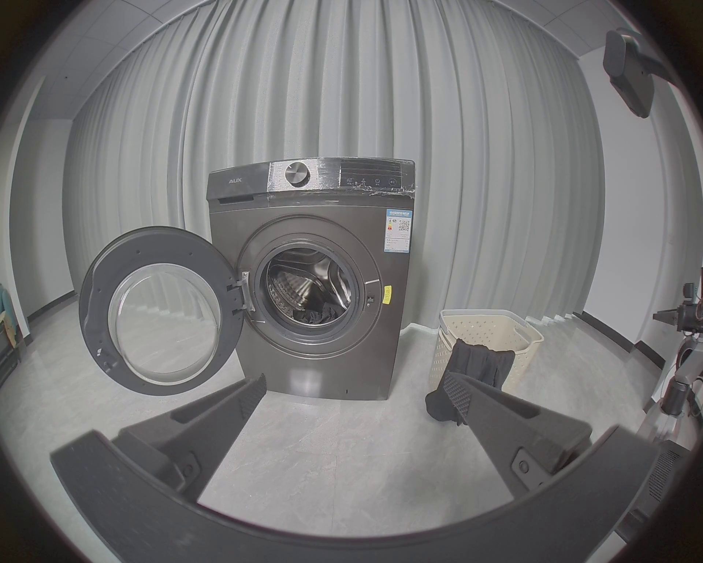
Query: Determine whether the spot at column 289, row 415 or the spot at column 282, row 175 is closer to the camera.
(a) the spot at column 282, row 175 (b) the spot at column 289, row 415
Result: a
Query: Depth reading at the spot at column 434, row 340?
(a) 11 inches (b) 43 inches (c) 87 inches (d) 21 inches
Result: b
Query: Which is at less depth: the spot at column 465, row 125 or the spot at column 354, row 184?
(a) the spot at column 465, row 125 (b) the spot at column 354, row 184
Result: b
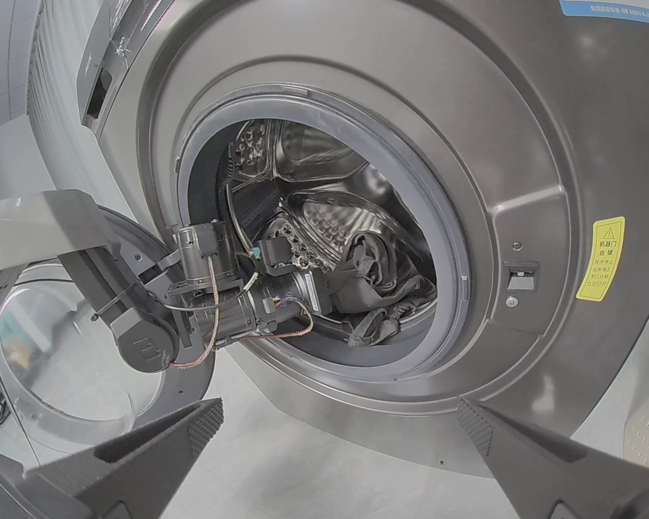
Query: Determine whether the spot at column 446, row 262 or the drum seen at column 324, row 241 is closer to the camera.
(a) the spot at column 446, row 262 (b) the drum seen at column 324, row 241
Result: a
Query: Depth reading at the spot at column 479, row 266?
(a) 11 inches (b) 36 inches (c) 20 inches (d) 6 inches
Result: d
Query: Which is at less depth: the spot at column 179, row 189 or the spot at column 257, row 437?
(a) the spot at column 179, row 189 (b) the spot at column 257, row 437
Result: a
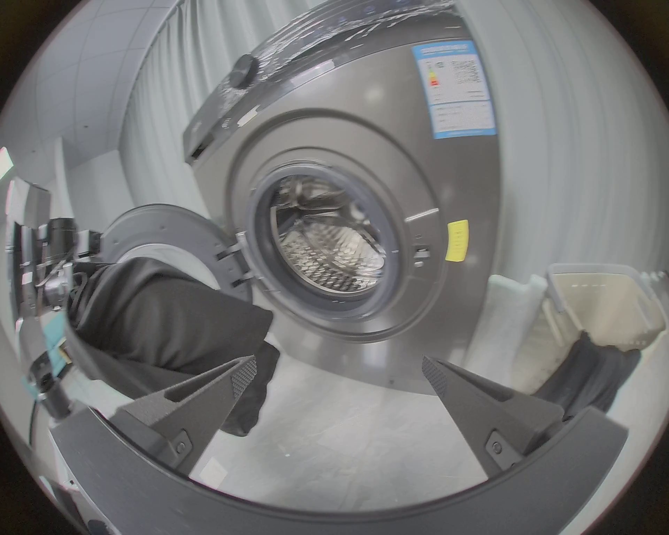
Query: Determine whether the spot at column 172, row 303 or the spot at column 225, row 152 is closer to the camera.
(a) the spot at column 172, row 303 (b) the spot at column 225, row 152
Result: a
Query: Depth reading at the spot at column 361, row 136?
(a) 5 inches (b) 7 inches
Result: b
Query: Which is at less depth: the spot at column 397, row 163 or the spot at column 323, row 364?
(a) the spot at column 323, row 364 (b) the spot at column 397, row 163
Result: b
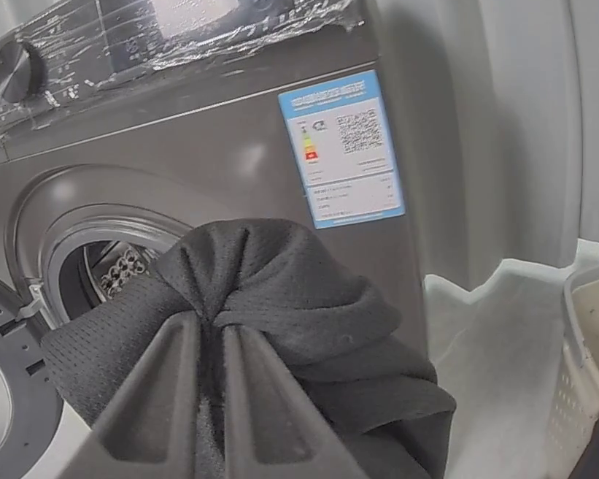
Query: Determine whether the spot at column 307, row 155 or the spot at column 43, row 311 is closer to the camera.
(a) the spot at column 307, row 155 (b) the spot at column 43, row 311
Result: a
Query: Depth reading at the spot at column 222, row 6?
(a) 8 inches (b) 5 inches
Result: a
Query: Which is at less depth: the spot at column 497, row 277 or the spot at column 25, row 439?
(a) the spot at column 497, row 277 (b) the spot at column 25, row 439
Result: b
